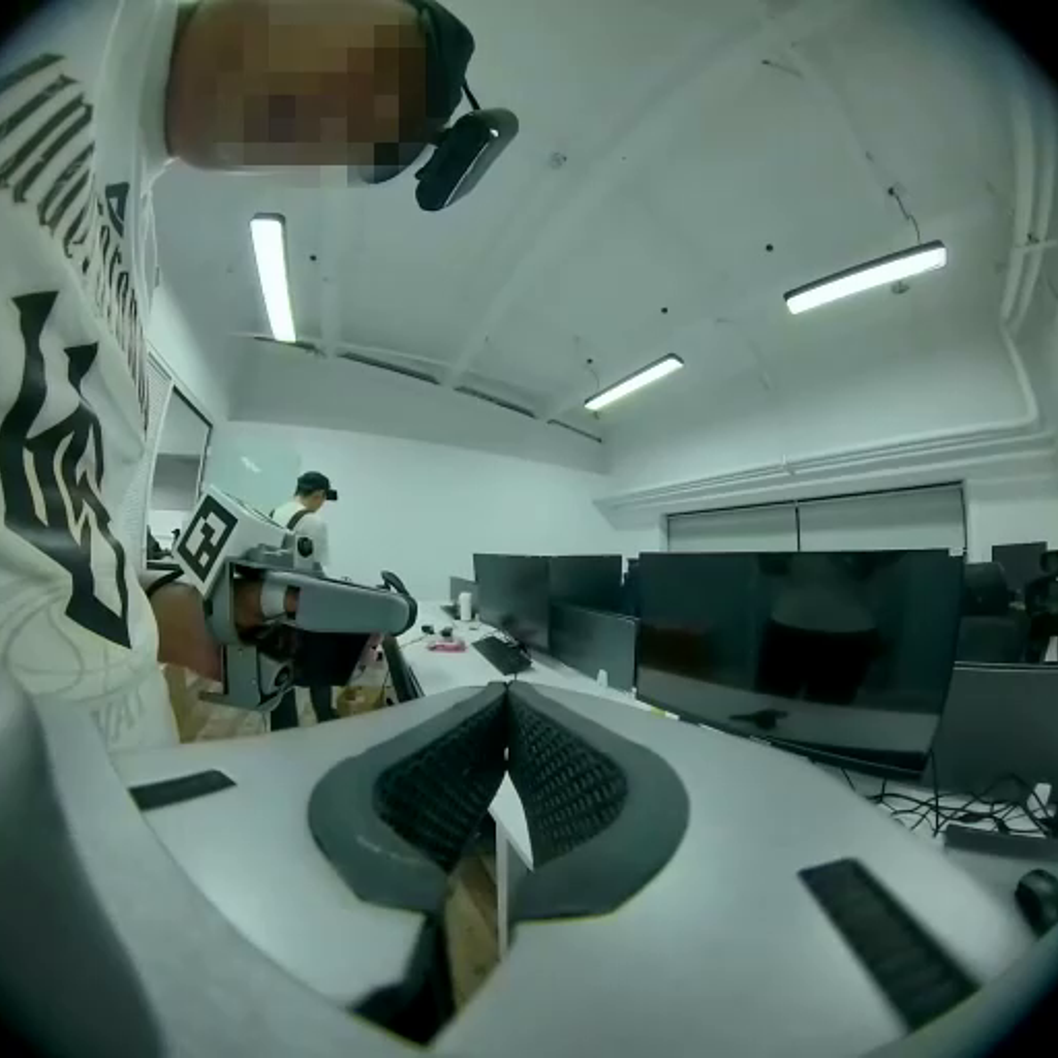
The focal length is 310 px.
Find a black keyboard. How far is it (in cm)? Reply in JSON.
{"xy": [509, 660], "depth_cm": 125.7}
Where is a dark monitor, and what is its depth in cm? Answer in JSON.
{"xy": [513, 581], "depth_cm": 135.4}
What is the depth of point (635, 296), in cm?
229.5
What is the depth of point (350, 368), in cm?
326.1
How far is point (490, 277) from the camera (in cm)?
227.4
